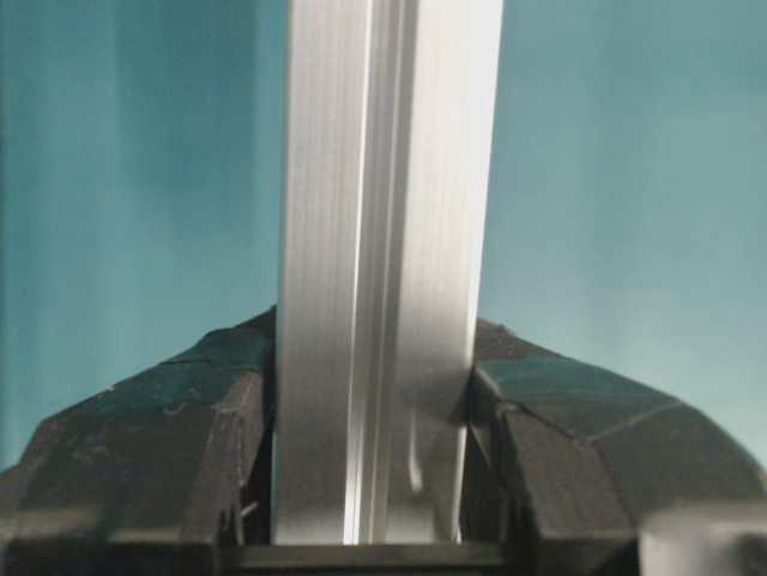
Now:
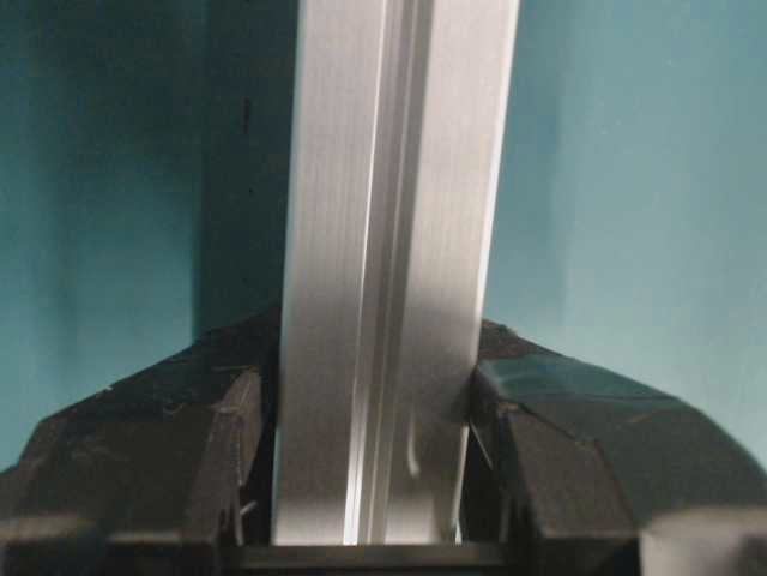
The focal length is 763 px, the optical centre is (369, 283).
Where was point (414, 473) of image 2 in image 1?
moved
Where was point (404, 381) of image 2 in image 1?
moved
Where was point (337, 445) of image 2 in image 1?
moved
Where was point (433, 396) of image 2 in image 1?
moved
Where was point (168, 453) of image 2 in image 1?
on the gripper
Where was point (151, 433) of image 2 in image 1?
on the gripper
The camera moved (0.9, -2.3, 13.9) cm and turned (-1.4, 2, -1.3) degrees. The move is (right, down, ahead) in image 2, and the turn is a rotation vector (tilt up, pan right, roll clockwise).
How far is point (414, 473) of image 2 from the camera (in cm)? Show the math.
Match in image 1: it moved, so can't triangulate
Estimated depth ≈ 11.5 cm
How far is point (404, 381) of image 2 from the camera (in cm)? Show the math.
Match in image 1: it moved, so can't triangulate
Estimated depth ≈ 11.2 cm
